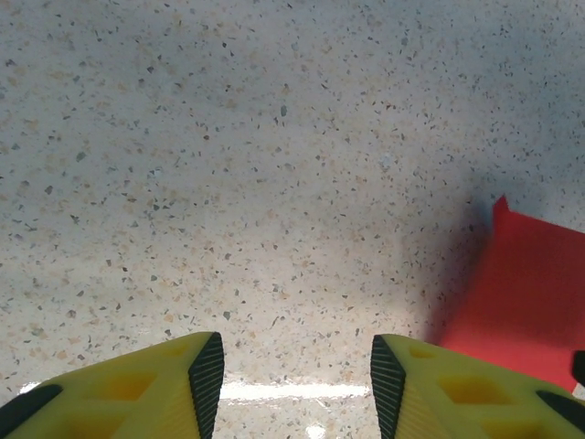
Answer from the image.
> What's the camera depth reading for the paper near (526, 302) in centimeters?
20.7 centimetres
> Distance of the point at (356, 236) from the lens in centimeters?
19.5 centimetres
> I want to know how far the point at (390, 72) is from the paper near (526, 302). Measure in centimeters.
15.5 centimetres
> how far away is the point at (390, 72) from the camera in this shot
Measure in centimeters.
19.9 centimetres
> Please tell me the depth of the point at (98, 353) as seen from the camera. Measure in centimeters.
15.6 centimetres
> How far does the camera sit from the point at (501, 48) in centimeters?
22.4 centimetres
> I need the actual distance from the point at (98, 353) to the point at (501, 48), not the on-screen one. Measure in centimeters.
28.4 centimetres
